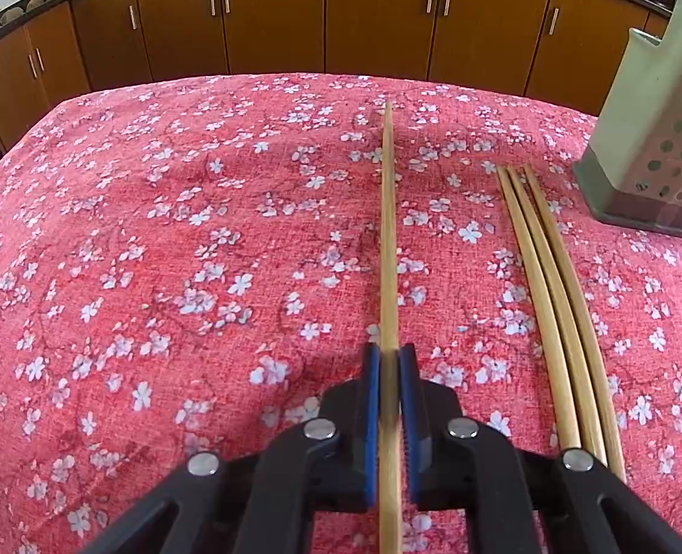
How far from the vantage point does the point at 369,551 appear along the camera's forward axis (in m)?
0.091

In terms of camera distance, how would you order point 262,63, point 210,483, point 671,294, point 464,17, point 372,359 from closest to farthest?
point 210,483, point 372,359, point 671,294, point 464,17, point 262,63

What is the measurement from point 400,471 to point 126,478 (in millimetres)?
93

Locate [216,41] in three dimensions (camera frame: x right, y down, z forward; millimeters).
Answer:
(-495, -874, 1152)

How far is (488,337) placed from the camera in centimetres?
13.4

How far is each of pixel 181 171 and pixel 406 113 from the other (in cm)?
15.0

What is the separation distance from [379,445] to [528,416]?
54mm

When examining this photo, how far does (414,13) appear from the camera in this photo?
100.8cm

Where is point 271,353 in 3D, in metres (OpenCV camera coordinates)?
(-0.025, 0.027, 0.132)

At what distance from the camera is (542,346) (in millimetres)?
130

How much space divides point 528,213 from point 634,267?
0.220 feet

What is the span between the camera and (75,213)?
0.180 metres

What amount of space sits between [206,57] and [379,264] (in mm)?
1458

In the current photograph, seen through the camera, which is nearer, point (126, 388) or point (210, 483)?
point (210, 483)

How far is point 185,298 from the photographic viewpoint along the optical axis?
145 mm

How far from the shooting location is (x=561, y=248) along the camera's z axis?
0.158m

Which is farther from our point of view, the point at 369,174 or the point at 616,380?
the point at 369,174

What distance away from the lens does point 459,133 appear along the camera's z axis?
219mm

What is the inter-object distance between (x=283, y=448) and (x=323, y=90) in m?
0.255

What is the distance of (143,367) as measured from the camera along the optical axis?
127 mm

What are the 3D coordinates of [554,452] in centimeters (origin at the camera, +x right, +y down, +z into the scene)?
(7.2, 6.2, 10.4)

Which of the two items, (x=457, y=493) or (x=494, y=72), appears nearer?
(x=457, y=493)

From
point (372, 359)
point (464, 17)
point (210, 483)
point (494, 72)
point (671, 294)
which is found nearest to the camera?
point (210, 483)
